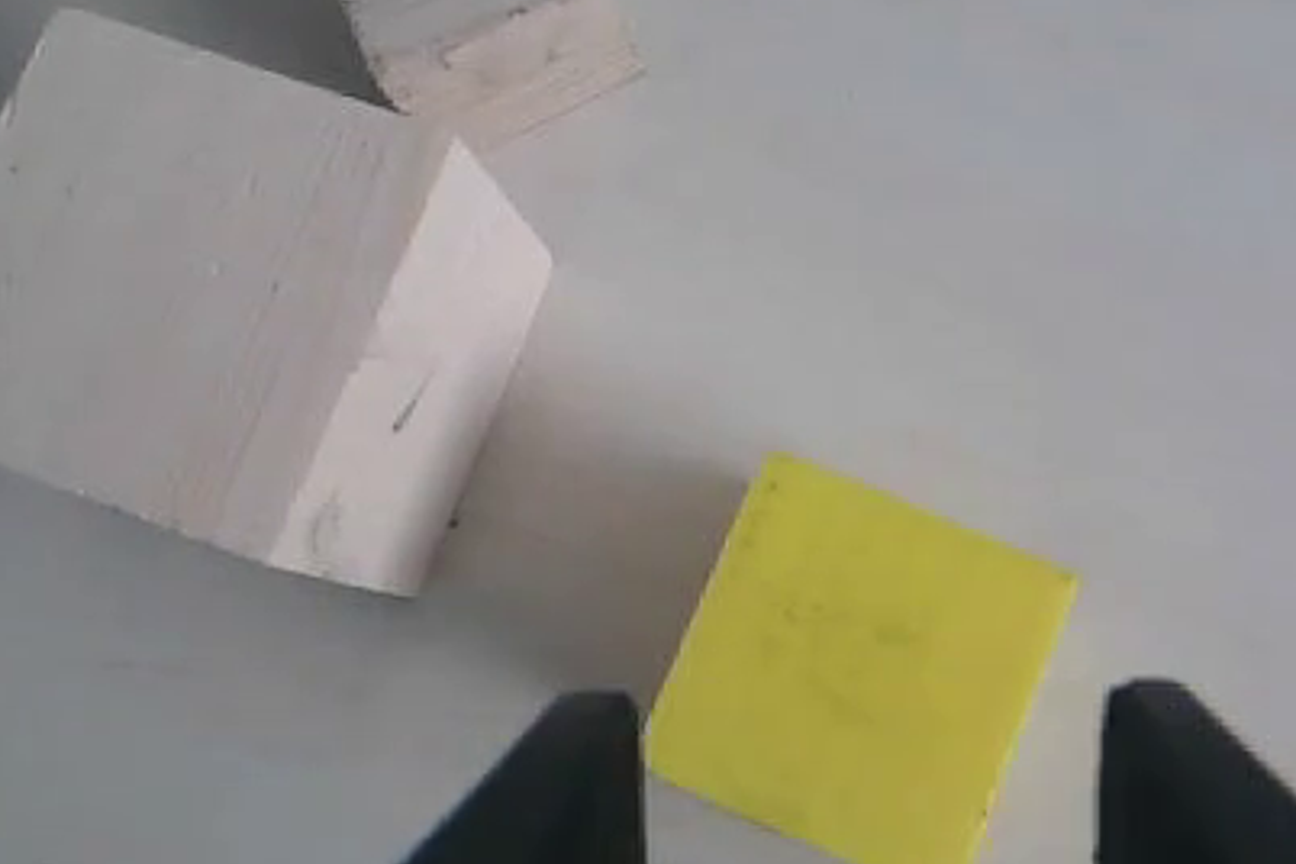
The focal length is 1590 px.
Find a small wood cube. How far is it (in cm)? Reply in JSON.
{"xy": [224, 298], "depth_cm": 27.3}
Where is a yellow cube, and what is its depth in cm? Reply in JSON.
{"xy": [868, 643], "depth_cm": 27.5}
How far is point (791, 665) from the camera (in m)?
0.275
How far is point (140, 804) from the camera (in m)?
0.336
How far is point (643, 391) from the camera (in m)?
0.348
